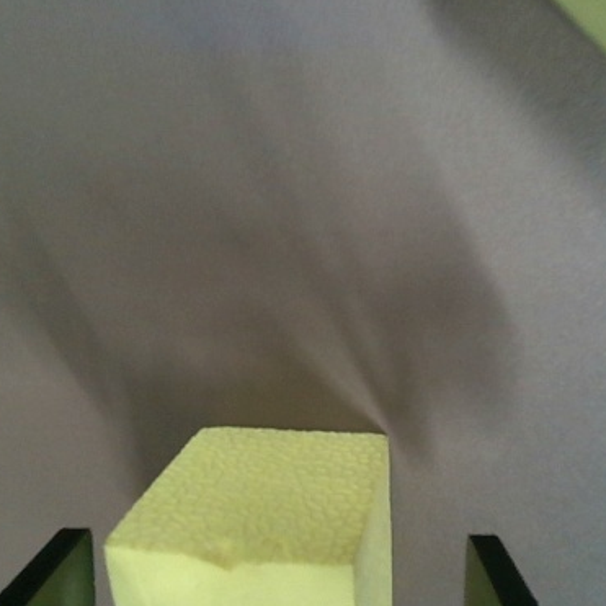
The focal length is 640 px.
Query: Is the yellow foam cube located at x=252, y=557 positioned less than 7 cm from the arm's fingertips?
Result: yes
